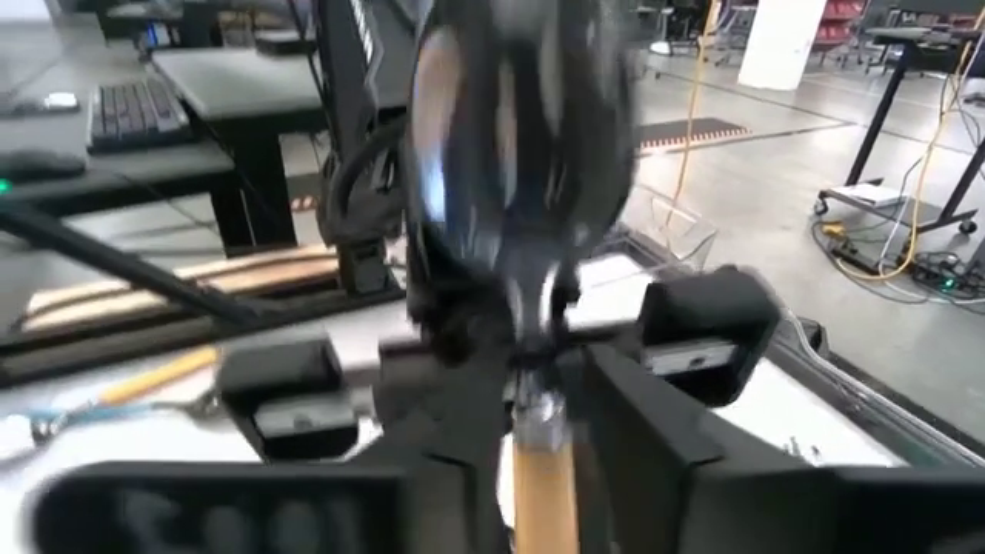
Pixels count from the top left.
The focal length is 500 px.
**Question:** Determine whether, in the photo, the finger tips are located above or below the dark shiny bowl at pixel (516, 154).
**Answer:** Below.

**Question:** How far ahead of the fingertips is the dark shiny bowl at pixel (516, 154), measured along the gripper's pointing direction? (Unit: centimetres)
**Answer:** 0.9 centimetres forward.

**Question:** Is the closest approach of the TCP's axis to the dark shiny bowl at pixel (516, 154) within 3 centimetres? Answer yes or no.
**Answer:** no

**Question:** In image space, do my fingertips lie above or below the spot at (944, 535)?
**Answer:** Above.

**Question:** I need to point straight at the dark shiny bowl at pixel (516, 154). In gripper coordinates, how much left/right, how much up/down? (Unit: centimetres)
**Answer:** 0.7 centimetres left, 4.4 centimetres up.

